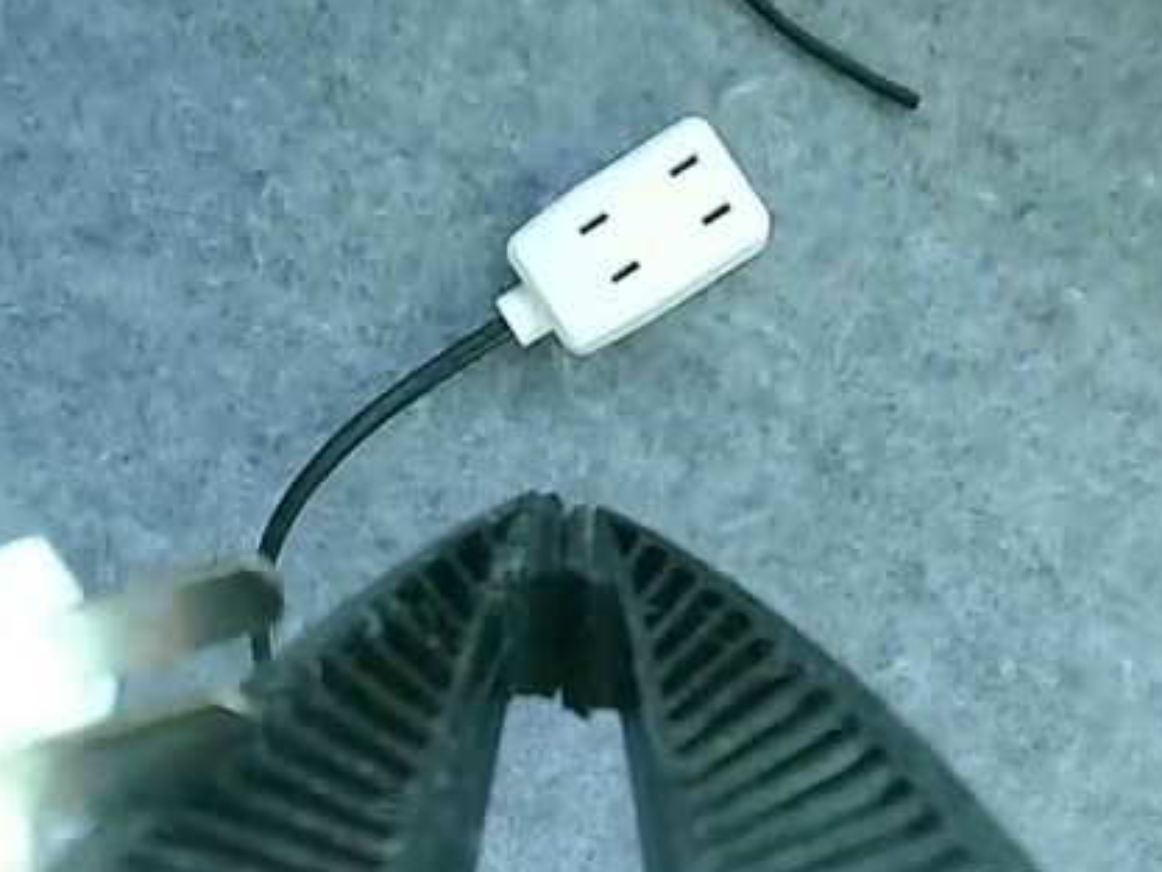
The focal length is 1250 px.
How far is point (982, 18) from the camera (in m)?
0.28
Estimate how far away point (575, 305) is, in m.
0.25
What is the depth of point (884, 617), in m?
0.27
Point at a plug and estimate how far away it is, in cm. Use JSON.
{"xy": [670, 218], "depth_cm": 25.5}
